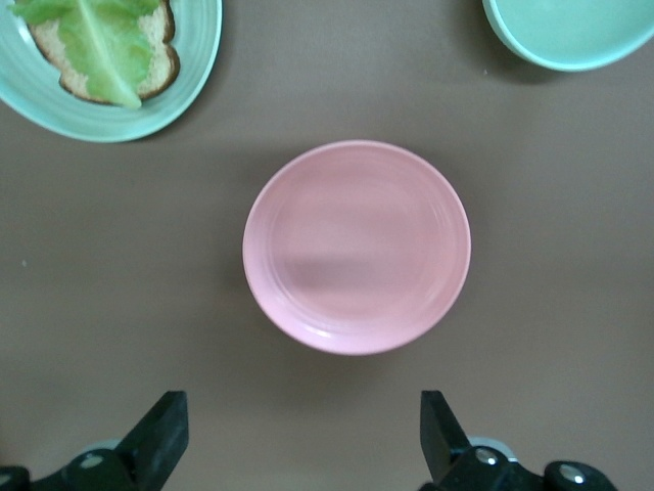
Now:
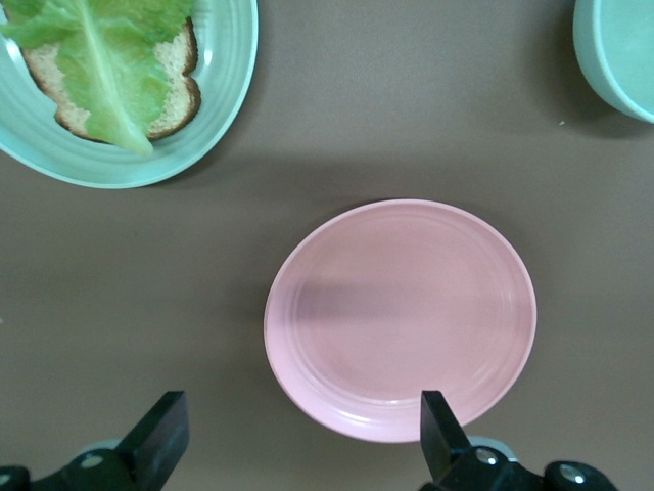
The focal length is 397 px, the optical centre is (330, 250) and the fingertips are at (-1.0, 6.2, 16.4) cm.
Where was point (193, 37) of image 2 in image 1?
[170, 10]
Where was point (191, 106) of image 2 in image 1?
[171, 70]
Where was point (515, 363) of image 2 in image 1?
[457, 280]
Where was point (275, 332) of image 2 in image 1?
[254, 266]
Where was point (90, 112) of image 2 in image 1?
[88, 75]
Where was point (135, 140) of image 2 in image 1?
[126, 96]
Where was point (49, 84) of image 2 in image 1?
[53, 55]
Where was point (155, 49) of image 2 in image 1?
[139, 21]
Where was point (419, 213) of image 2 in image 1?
[368, 154]
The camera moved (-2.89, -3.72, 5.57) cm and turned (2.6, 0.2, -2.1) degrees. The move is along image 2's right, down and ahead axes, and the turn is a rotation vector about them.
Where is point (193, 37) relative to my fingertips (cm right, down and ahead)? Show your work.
Same point in image 1: (170, 10)
Lens distortion: small, but the shift is too small to rely on once the turn is undone
Depth ≈ 24.3 cm
Right of the camera = (x − centre x) × depth / focal length = (193 − 330) × 24.3 / 397 = -8.4 cm
Down from the camera = (y − centre y) × depth / focal length = (37 − 250) × 24.3 / 397 = -13.0 cm
Offset = (right, down, depth) − fingertips = (-8.4, -13.0, 24.3) − (-1.0, 6.2, 16.4) = (-7.4, -19.2, 7.9) cm
Between the fingers? no
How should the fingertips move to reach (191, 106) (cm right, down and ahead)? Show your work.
Same point in image 1: (171, 70)
Lens distortion: small, but the shift is too small to rely on once the turn is undone
Depth ≈ 24.9 cm
Right of the camera = (x − centre x) × depth / focal length = (191 − 330) × 24.9 / 397 = -8.7 cm
Down from the camera = (y − centre y) × depth / focal length = (106 − 250) × 24.9 / 397 = -9.0 cm
Offset = (right, down, depth) − fingertips = (-8.7, -9.0, 24.9) − (-1.0, 6.2, 16.4) = (-7.7, -15.2, 8.5) cm
Between the fingers? no
